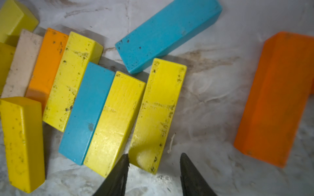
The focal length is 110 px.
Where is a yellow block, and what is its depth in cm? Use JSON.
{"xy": [158, 110], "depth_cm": 9.5}
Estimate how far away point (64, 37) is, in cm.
10.8
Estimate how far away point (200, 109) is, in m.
0.10
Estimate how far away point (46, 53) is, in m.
0.11
